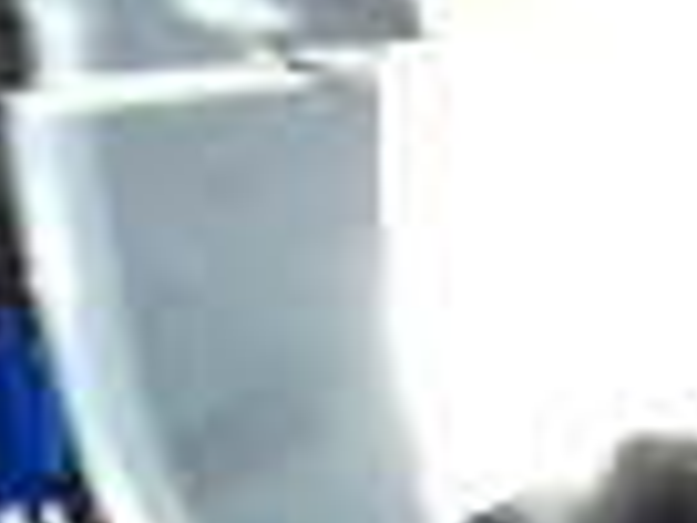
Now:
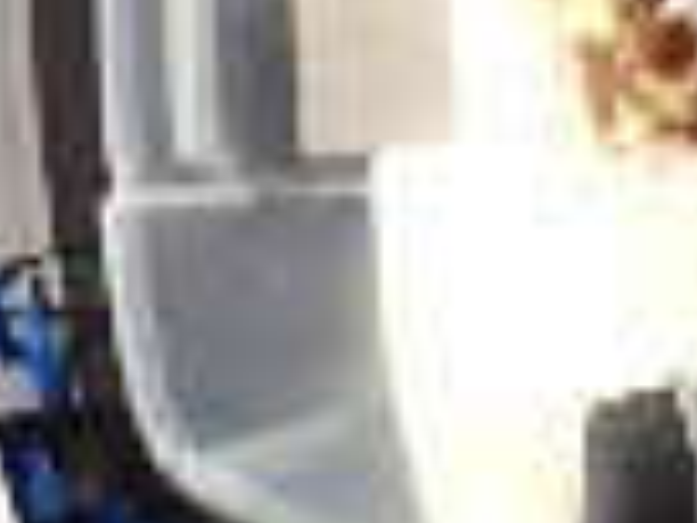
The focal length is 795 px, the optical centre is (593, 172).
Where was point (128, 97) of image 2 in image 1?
out of view
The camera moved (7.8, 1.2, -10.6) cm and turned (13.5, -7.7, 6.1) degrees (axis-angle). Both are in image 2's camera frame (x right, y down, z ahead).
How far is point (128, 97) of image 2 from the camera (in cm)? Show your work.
Match in image 1: out of view, so can't triangulate
Depth by eye: about 21.6 cm
